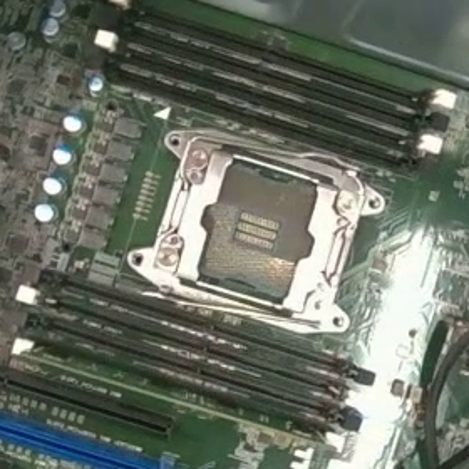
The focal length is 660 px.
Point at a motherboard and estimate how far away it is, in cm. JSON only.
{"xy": [180, 240], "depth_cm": 29.6}
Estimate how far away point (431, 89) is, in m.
0.293
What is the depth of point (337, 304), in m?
0.300
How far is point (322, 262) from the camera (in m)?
0.297
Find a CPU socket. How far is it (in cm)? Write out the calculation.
Position in the image: (258, 228)
Edge pixels: (236, 313), (275, 148)
Span in the image = sqrt((275 - 236)**2 + (313 - 148)**2) = 170 px
Actual span ~ 7.7 cm
Distance from the camera = focal length * actual span / span in the image = 660 * 7.7 / 170 = 29.9 cm
